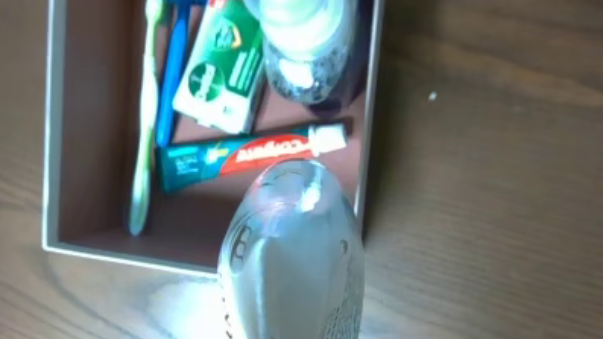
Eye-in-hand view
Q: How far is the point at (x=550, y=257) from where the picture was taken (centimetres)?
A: Approximately 33.1 centimetres.
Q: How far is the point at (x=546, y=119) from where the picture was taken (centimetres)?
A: Approximately 33.0 centimetres.
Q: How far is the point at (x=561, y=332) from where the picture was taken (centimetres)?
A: Approximately 33.0 centimetres.
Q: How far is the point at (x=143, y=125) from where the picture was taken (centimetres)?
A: Approximately 36.0 centimetres.
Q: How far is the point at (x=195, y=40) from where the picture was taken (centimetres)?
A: Approximately 36.0 centimetres.
